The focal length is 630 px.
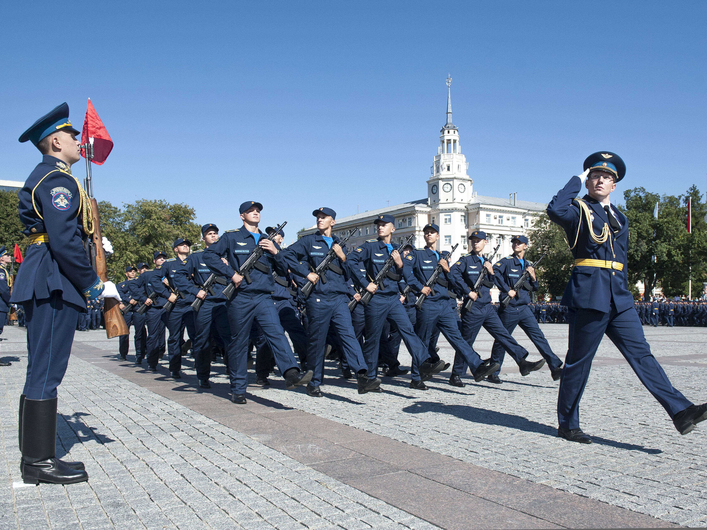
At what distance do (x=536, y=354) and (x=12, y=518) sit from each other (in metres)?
11.9

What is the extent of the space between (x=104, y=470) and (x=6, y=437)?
5.72 ft

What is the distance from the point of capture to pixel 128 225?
6261 centimetres

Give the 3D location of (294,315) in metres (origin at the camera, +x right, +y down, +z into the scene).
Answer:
(-0.86, 0.74, 9.33)

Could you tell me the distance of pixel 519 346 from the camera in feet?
28.9

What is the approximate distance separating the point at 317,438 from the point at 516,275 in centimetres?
529

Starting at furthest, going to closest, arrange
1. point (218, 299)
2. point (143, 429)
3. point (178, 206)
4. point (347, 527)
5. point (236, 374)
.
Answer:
1. point (178, 206)
2. point (218, 299)
3. point (236, 374)
4. point (143, 429)
5. point (347, 527)

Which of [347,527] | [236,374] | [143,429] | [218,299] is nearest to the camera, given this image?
[347,527]

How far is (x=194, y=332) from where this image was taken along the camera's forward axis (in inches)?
429

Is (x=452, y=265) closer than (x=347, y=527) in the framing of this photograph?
No

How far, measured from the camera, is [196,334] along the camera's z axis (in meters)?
9.81

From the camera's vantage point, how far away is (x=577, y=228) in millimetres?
5393

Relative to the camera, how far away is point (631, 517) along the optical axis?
11.1ft

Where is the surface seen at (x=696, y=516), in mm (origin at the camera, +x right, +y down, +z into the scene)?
(1858, 1361, 3375)

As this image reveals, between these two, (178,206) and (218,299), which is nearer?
(218,299)

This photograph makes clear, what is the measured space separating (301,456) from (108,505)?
1470 mm

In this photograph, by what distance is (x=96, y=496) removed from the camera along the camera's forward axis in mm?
3940

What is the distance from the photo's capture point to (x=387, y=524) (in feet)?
10.9

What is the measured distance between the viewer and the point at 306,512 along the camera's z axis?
3534mm

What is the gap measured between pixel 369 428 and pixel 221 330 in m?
3.50

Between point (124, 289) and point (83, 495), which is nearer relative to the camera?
point (83, 495)

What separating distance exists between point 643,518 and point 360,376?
4.60 meters

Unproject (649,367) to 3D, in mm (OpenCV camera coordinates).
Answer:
(2429, 839, 5125)
